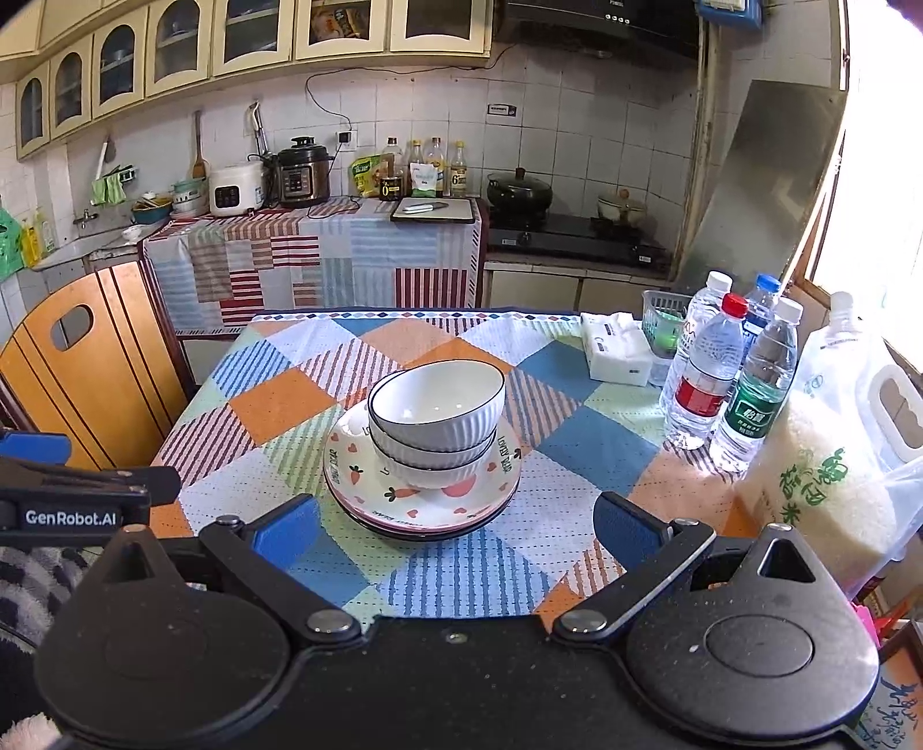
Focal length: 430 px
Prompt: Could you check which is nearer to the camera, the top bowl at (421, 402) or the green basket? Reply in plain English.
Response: Measured from the camera, the closer of the top bowl at (421, 402) and the green basket is the top bowl.

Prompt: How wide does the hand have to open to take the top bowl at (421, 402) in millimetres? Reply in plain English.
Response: The real width of the top bowl at (421, 402) is roughly 118mm.

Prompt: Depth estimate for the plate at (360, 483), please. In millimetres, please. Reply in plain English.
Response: The z-distance from the camera to the plate at (360, 483) is 418mm.

